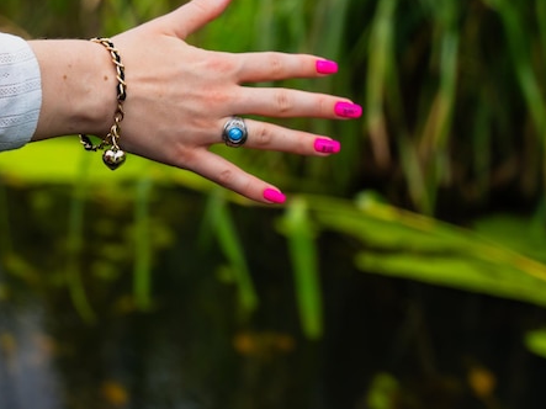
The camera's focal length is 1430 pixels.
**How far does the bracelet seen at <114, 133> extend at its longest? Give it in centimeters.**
About 8.4 centimetres.

